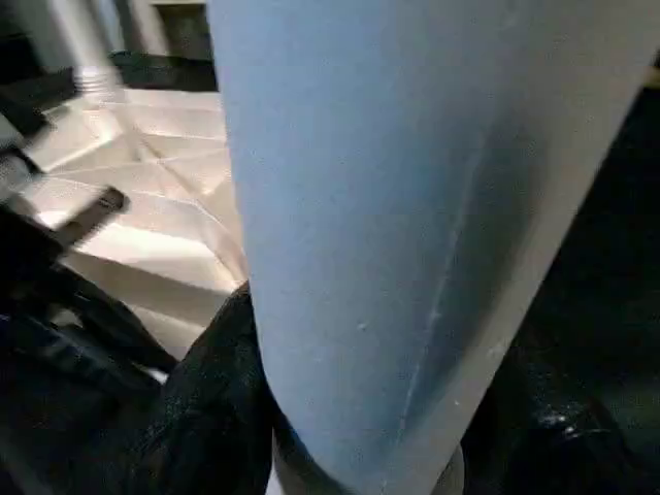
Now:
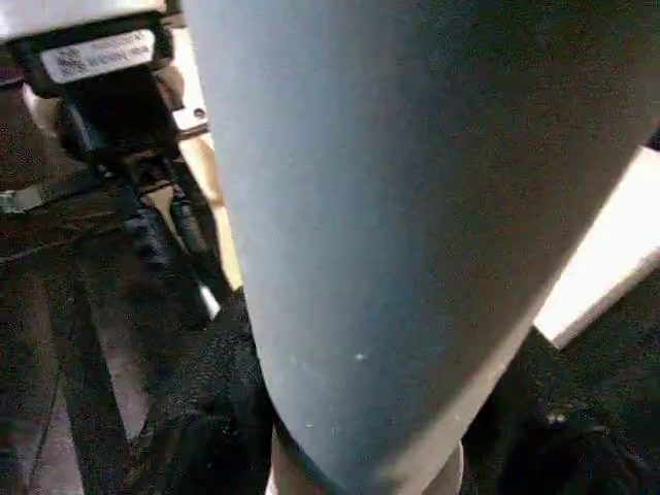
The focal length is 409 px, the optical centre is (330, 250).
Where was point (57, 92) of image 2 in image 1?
out of view
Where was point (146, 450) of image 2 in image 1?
on the gripper
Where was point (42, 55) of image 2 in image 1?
out of view
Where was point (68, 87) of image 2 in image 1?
out of view
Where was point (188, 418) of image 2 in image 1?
on the gripper
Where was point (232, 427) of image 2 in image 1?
on the gripper
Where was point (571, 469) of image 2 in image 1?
on the gripper
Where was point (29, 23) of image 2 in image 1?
out of view
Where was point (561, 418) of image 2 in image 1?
on the gripper
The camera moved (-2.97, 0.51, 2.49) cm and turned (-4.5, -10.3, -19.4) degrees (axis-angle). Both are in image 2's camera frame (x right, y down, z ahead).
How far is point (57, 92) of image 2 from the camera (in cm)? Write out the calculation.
In image 1: out of view, so can't triangulate
Estimated depth ≈ 15.5 cm
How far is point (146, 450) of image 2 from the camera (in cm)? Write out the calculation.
In image 1: it moves with the camera, so can't triangulate
Estimated depth ≈ 6.2 cm
